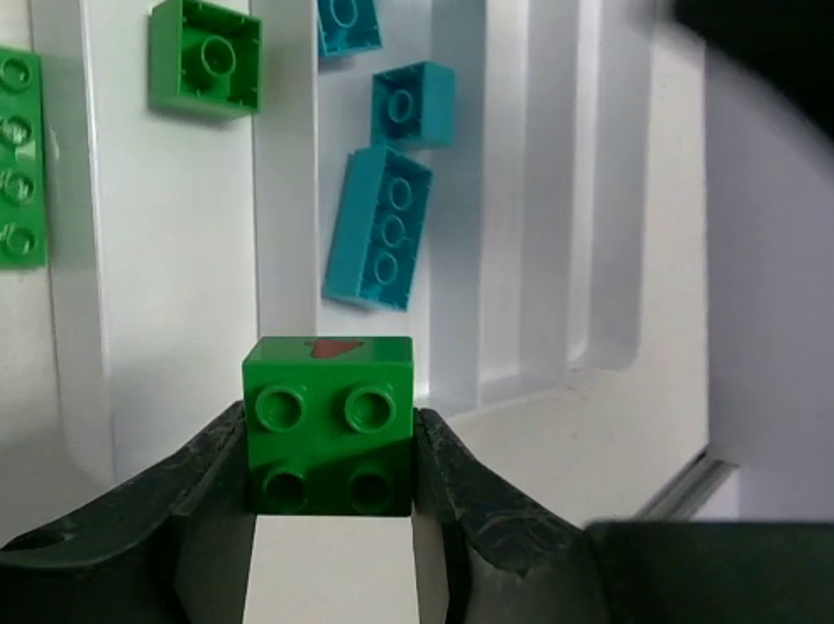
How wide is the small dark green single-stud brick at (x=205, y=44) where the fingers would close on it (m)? 0.036
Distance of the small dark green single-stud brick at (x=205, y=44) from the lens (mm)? 215
